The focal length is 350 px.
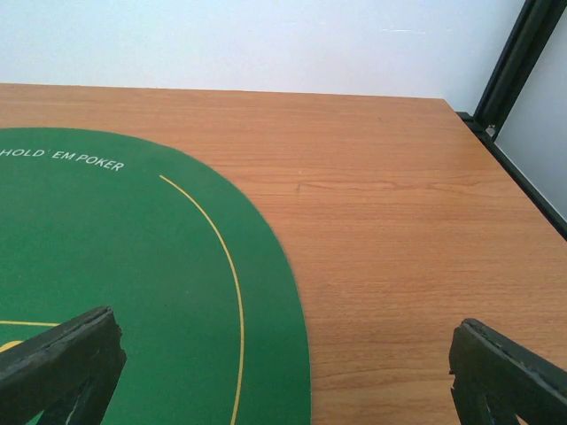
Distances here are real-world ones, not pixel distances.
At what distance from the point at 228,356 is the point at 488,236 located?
0.21m

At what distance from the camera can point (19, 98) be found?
15.89 inches

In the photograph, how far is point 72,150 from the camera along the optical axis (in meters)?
0.32

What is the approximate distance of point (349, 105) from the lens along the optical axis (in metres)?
0.43

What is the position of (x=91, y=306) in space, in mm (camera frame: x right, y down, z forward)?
(-113, 56, 202)

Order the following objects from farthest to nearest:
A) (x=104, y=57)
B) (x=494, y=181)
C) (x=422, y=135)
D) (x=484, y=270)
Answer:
1. (x=104, y=57)
2. (x=422, y=135)
3. (x=494, y=181)
4. (x=484, y=270)

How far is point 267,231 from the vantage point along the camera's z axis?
0.840 ft

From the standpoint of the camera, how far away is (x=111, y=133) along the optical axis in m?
0.35

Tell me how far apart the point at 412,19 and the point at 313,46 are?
4.62 inches

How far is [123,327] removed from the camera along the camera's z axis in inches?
7.61

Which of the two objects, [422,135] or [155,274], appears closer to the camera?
[155,274]

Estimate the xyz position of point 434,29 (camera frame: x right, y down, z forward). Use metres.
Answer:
(0.178, -0.216, 0.406)

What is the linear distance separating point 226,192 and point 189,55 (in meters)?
0.23

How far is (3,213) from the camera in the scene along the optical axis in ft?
0.84

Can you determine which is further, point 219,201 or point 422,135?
point 422,135

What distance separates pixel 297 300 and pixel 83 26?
0.40 m

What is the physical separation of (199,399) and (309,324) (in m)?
0.07

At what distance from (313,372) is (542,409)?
5.23 inches

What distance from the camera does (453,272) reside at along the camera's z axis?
9.41 inches

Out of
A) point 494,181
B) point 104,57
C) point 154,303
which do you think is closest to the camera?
point 154,303

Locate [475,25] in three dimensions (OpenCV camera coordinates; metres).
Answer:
(0.225, -0.220, 0.404)

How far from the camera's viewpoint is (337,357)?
7.43 inches
